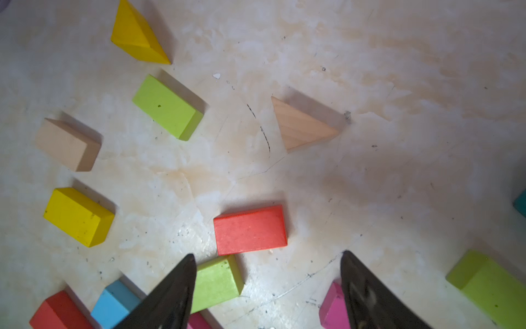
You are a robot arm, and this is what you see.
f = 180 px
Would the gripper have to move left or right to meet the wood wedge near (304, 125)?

right

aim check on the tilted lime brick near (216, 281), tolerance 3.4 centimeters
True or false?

False.

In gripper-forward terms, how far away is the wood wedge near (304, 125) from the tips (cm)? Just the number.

6.9

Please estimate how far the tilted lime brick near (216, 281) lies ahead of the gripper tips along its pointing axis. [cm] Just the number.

3.4

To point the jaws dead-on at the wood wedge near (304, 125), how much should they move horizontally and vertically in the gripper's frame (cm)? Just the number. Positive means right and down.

(2.8, -5.0)

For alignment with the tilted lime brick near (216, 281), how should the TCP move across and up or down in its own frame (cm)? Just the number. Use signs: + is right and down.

(-4.1, 6.6)

